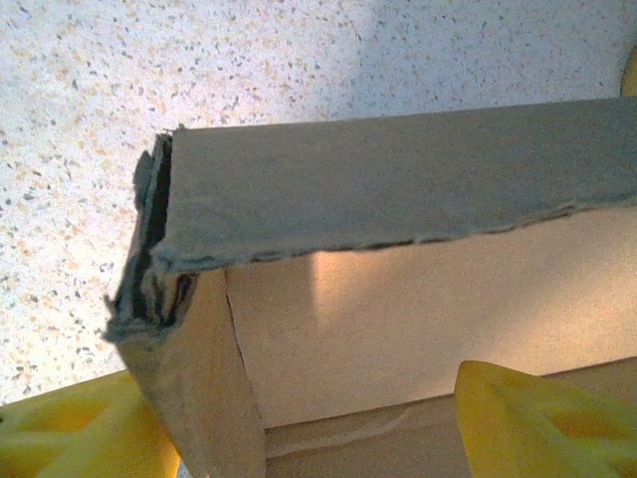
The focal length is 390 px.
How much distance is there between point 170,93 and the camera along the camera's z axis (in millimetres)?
200

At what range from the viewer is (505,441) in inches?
2.53

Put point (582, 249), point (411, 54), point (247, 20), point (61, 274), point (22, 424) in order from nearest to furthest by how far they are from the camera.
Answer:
point (22, 424) < point (582, 249) < point (61, 274) < point (247, 20) < point (411, 54)

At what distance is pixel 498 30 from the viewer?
28.0 centimetres

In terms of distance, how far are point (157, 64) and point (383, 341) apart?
6.91 inches

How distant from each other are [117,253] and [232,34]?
132 mm

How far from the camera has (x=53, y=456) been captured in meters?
0.055

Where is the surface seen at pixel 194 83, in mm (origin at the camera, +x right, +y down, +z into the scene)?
(-66, -82, 204)

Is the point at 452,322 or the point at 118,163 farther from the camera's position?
the point at 118,163

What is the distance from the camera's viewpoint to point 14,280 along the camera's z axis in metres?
0.173

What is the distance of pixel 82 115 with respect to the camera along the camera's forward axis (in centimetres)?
18.5

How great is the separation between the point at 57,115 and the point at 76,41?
0.124 ft

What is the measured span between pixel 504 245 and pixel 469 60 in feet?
0.636

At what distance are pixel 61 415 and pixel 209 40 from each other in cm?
19.9

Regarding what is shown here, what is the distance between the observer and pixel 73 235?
182mm

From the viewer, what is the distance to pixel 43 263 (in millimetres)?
177

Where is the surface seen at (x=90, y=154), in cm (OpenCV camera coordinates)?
(-11.0, -4.0, 18.6)

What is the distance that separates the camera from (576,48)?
1.009 feet

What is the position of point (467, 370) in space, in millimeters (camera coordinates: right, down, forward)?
(30, 27, 78)

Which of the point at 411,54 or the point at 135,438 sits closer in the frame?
the point at 135,438

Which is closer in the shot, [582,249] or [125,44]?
[582,249]

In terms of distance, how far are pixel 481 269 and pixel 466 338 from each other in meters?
0.032

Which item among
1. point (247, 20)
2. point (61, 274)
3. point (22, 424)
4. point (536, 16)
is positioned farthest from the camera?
point (536, 16)
